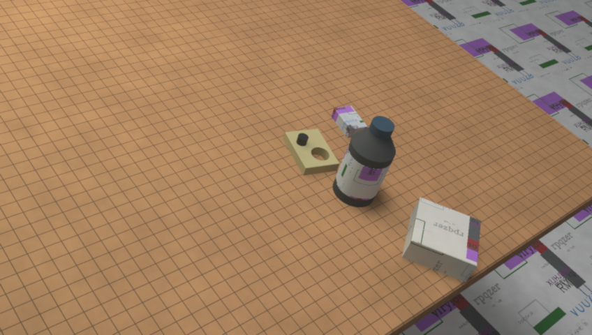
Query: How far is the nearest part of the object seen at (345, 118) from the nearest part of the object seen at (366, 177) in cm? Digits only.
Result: 8
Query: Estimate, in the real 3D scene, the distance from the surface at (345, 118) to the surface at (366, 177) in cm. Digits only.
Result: 17
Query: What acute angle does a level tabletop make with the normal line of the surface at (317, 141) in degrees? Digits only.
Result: 90
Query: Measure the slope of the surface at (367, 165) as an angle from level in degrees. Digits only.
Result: 90
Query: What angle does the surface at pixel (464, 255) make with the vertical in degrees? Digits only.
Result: 90
